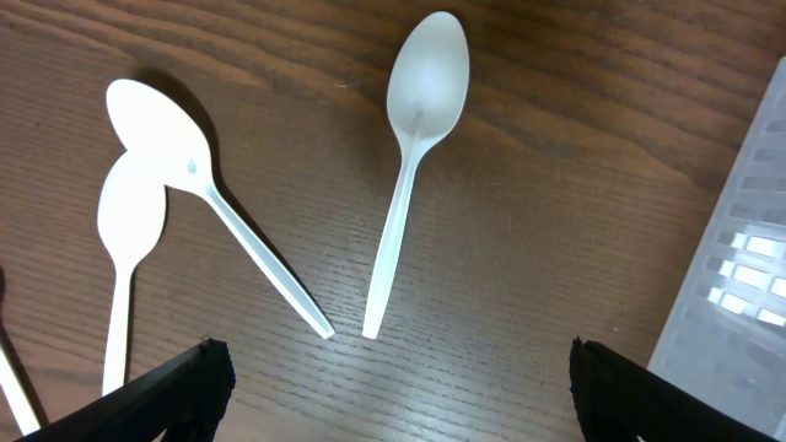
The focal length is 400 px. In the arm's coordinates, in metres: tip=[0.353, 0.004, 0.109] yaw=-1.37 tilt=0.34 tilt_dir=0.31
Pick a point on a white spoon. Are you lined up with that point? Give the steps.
White spoon: at (132, 203)
Where the gripper would land: (403, 258)
Gap right in the picture ≈ -0.148 m
Gap up in the picture ≈ 0.029 m
Picture right, in the arm's axes = (cos(yaw), sin(yaw)) = (cos(-1.37), sin(-1.37)) = (0.199, -0.980)
Picture up, in the arm's axes = (-sin(yaw), cos(yaw)) = (0.980, 0.199)
Move = gap right × picture right + gap up × picture up = -0.148 × (0.199, -0.980) + 0.029 × (0.980, 0.199) = (-0.001, 0.151) m
Goal = tip + move = (0.353, 0.004) + (-0.001, 0.151) = (0.352, 0.155) m
Length of the move = √((-0.001)² + 0.151²) = 0.151 m
Lined up (within 0.02 m)? 0.151 ≥ 0.02, so no
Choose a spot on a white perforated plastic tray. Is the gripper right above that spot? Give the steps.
White perforated plastic tray: at (719, 356)
Where the gripper would land: (403, 258)
Gap right in the picture ≈ 0.140 m
Gap up in the picture ≈ -0.033 m
Picture right, in the arm's axes = (cos(yaw), sin(yaw)) = (cos(-1.37), sin(-1.37)) = (0.199, -0.980)
Picture up, in the arm's axes = (-sin(yaw), cos(yaw)) = (0.980, 0.199)
Move = gap right × picture right + gap up × picture up = 0.140 × (0.199, -0.980) + (-0.033) × (0.980, 0.199) = (-0.004, -0.144) m
Goal = tip + move = (0.353, 0.004) + (-0.004, -0.144) = (0.349, -0.140) m
Length of the move = √((-0.004)² + (-0.144)²) = 0.144 m
Lined up (within 0.02 m)? 0.144 ≥ 0.02, so no
